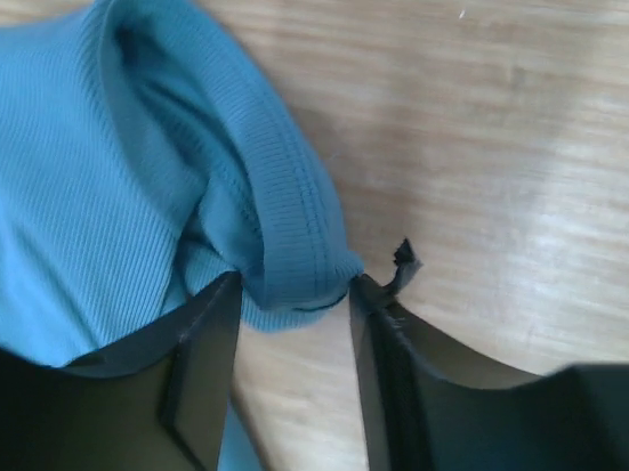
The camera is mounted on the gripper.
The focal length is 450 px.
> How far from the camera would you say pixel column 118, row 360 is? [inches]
Approx. 2.9 in
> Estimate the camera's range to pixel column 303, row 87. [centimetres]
Approx. 14.6 cm
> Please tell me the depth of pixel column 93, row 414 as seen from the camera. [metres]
Approx. 0.050 m
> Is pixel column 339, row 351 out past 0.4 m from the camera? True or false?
False
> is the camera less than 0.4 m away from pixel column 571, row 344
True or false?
True
